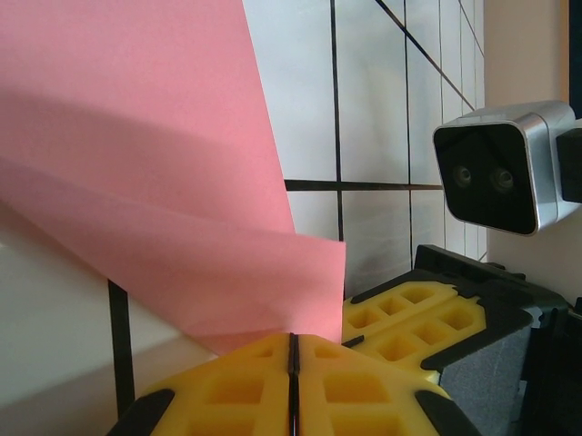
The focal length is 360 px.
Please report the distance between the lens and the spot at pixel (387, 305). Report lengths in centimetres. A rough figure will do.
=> about 14 cm
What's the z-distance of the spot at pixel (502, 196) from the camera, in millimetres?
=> about 128 mm
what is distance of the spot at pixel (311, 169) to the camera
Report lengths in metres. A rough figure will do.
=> about 0.13 m
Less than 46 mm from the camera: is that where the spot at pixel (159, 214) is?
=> no
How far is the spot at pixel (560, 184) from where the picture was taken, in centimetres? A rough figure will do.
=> about 12 cm
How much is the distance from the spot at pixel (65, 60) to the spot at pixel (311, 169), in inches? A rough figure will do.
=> about 3 in
